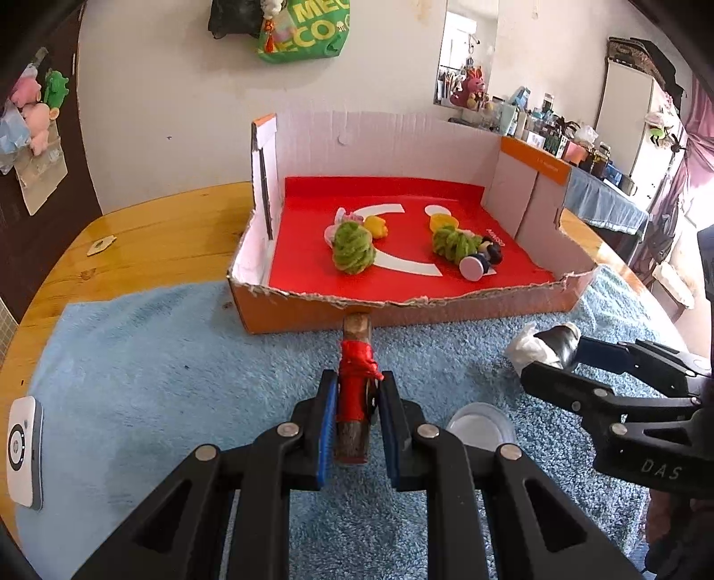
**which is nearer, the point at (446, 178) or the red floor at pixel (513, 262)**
red floor at pixel (513, 262)

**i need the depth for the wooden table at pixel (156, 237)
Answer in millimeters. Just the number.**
259

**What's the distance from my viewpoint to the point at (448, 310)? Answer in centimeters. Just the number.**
16.2

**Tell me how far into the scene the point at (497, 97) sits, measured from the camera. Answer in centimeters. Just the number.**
89.7

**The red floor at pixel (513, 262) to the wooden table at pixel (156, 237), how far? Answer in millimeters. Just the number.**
401

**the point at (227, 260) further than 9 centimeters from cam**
Yep.

